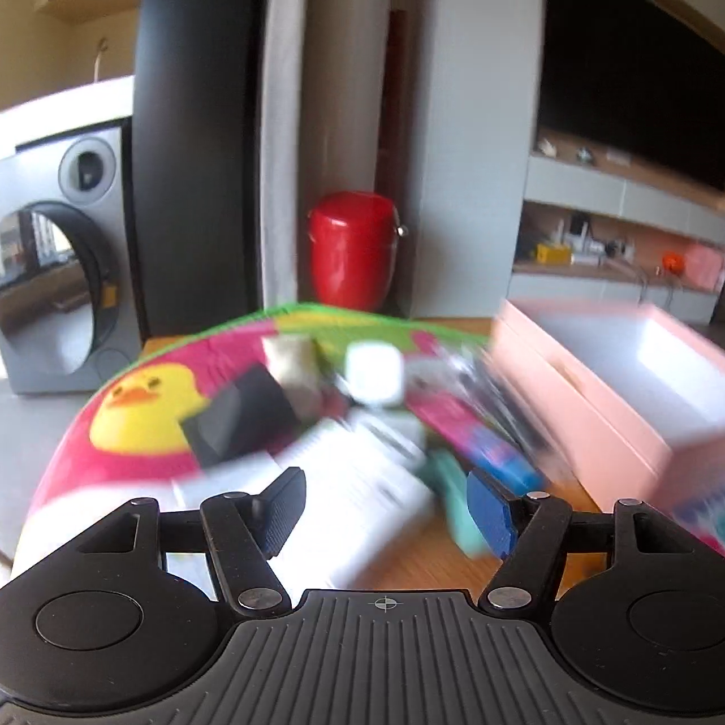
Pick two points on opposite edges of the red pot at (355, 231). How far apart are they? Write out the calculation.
Physical size ≈ 23.9 cm
Opposite edges: (311, 243), (394, 256)
Apparent size = √((394 - 311)² + (256 - 243)²) = 84 px
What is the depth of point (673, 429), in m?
0.303
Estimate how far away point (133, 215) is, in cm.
94.0
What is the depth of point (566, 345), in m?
0.374
